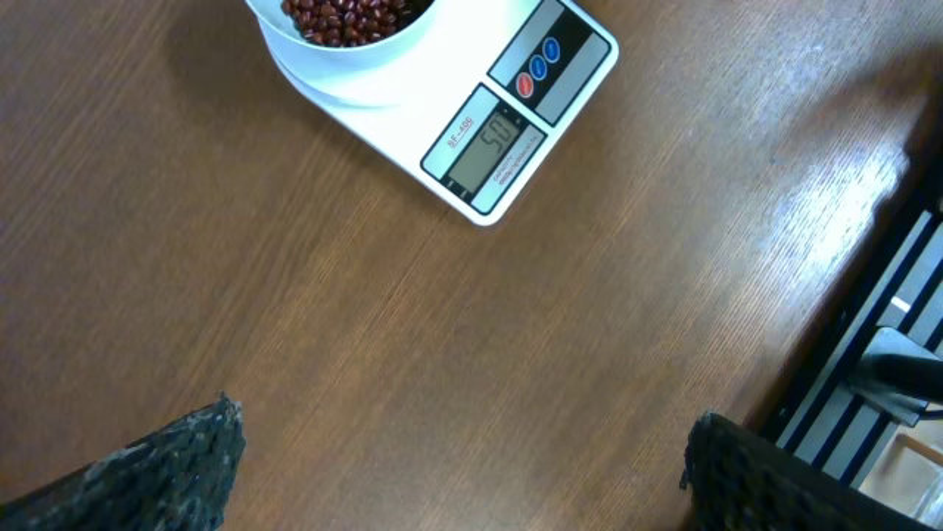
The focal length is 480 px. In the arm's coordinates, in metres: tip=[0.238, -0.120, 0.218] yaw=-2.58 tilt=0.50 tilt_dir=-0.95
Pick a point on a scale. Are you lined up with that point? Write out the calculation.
Scale: pixel (466, 105)
Going straight down, the gripper lands at: (482, 332)
Gap right in the picture ≈ -0.012 m
Gap up in the picture ≈ 0.147 m
Picture right, in the arm's axes = (cos(yaw), sin(yaw)) = (cos(-2.58), sin(-2.58)) = (-0.846, -0.533)
Picture up, in the arm's axes = (-sin(yaw), cos(yaw)) = (0.533, -0.846)
Move = gap right * picture right + gap up * picture up = -0.012 * (-0.846, -0.533) + 0.147 * (0.533, -0.846) = (0.089, -0.118) m
Target = tip + move = (0.238, -0.120) + (0.089, -0.118) = (0.327, -0.238) m
Distance to move = sqrt(0.089^2 + (-0.118)^2) = 0.148 m
Lined up (within 0.02 m)? 0.148 >= 0.02, so no
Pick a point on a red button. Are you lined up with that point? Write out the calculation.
Red button: pixel (525, 81)
Going straight down, the gripper lands at: (482, 332)
Gap right in the picture ≈ 0.026 m
Gap up in the picture ≈ 0.164 m
Picture right, in the arm's axes = (cos(yaw), sin(yaw)) = (cos(-2.58), sin(-2.58)) = (-0.846, -0.533)
Picture up, in the arm's axes = (-sin(yaw), cos(yaw)) = (0.533, -0.846)
Move = gap right * picture right + gap up * picture up = 0.026 * (-0.846, -0.533) + 0.164 * (0.533, -0.846) = (0.065, -0.153) m
Target = tip + move = (0.238, -0.120) + (0.065, -0.153) = (0.303, -0.273) m
Distance to move = sqrt(0.065^2 + (-0.153)^2) = 0.166 m
Lined up (within 0.02 m)? 0.166 >= 0.02, so no
